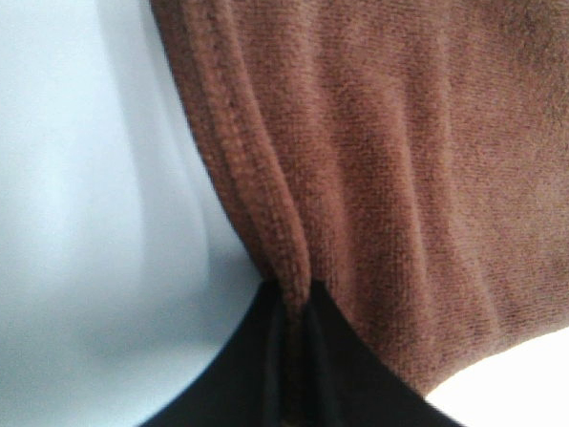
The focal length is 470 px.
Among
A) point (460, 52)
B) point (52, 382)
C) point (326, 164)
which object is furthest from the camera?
point (460, 52)

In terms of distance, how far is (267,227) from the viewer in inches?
4.40

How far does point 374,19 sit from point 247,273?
0.078 metres

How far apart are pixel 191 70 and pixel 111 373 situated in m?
0.070

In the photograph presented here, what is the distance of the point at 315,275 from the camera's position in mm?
121

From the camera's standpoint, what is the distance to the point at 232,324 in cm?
12.0

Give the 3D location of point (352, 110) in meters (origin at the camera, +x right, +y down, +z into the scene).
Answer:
(0.018, -0.028, 0.126)

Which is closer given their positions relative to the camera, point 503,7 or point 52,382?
point 52,382

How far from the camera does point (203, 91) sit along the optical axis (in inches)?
4.19

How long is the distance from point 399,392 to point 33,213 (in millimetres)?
76

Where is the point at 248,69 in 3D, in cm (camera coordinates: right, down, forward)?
(-0.9, -3.5, 11.2)

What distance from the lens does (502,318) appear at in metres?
0.159

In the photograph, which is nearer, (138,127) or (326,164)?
(138,127)

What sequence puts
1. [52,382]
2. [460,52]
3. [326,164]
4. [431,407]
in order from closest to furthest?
[431,407] → [52,382] → [326,164] → [460,52]

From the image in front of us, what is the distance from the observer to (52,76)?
0.093 meters

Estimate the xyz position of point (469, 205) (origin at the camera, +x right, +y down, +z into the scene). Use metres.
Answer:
(0.060, -0.003, 0.154)

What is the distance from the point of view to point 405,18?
0.133 meters

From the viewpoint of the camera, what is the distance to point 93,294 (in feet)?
0.336

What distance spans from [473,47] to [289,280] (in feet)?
0.327

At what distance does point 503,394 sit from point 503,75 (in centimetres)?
11.4

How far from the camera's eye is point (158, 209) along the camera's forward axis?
10.6 centimetres

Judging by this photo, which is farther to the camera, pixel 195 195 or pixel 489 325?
pixel 489 325
